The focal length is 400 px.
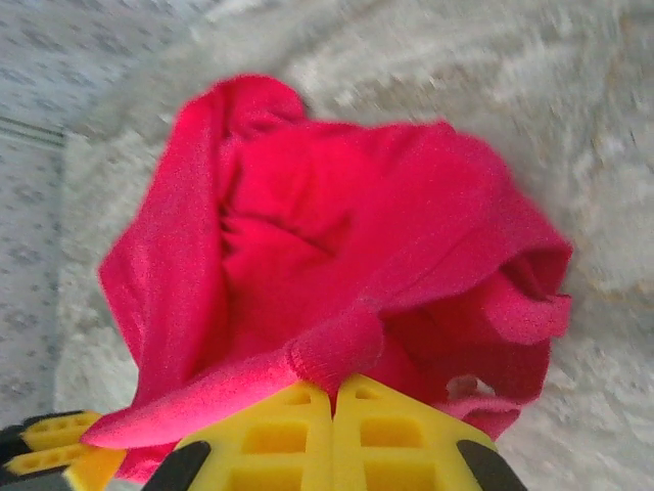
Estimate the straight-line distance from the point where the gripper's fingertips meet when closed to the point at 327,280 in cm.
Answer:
20.6

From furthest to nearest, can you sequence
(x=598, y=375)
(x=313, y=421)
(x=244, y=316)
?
(x=244, y=316) → (x=598, y=375) → (x=313, y=421)

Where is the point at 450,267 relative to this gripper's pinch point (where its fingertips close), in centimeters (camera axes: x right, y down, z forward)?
(5.7, -2.5, 9.6)

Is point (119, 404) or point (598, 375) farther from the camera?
point (119, 404)

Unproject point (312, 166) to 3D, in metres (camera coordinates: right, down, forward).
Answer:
(-0.013, -0.064, 0.319)

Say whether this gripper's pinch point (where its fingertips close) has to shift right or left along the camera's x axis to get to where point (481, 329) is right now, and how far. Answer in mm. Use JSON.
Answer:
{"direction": "right", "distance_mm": 82}

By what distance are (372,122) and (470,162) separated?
117 millimetres

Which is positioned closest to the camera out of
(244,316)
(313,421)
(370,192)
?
(313,421)

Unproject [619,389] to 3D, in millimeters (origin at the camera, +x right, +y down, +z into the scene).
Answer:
(158, 78, 214)

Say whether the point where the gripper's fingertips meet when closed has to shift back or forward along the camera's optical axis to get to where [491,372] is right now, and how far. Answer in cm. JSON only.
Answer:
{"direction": "forward", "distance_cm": 12.7}

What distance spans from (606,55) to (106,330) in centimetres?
62.8

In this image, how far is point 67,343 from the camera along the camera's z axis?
0.640m

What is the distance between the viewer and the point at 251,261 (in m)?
0.349

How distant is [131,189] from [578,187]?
1.769 ft

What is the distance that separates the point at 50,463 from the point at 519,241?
31.5 centimetres

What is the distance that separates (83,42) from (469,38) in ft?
1.792

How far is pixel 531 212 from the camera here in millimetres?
226

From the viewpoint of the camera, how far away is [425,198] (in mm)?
247

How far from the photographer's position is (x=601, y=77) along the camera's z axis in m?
0.233

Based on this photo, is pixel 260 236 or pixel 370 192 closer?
pixel 370 192

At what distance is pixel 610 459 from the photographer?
0.701 feet

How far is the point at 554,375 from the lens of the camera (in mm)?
233

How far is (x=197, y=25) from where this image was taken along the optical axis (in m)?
0.501

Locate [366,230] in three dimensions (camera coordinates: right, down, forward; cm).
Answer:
(2.7, -1.1, 28.0)

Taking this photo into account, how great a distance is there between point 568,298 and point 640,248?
45mm

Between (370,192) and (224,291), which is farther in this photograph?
(224,291)

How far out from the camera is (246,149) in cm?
36.1
